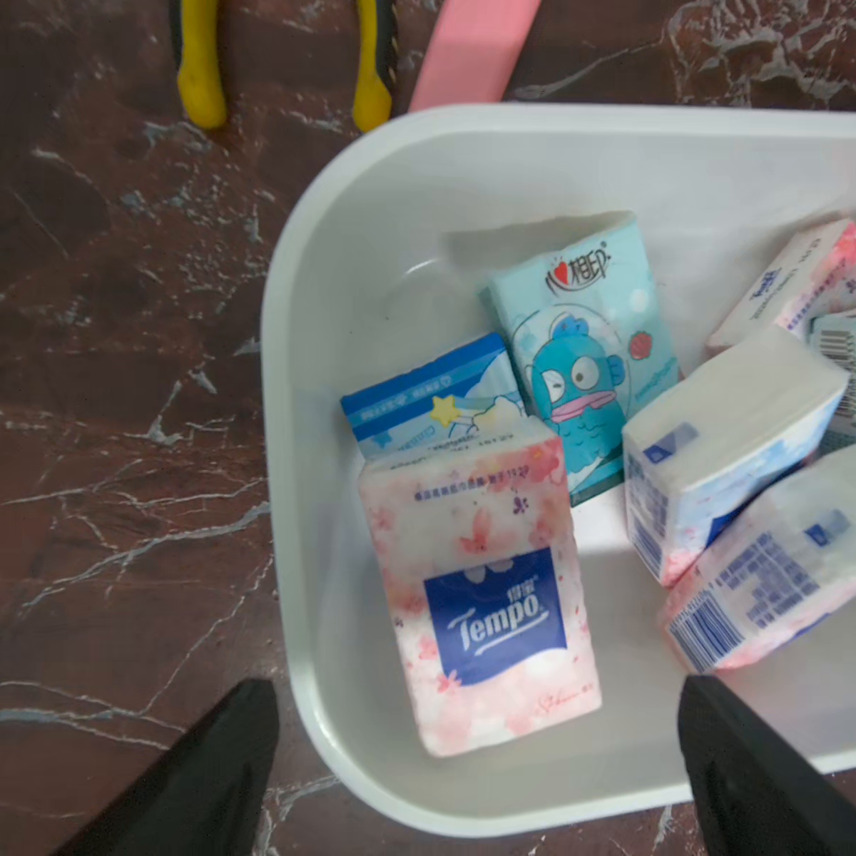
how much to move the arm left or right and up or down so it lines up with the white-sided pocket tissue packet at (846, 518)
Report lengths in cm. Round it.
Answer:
right by 9 cm; up by 1 cm
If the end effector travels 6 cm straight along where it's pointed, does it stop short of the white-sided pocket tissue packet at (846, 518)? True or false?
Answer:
false
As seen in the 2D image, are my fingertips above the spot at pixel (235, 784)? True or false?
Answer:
true
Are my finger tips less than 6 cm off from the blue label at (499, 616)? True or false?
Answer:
true
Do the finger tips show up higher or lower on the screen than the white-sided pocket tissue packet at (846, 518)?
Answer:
lower
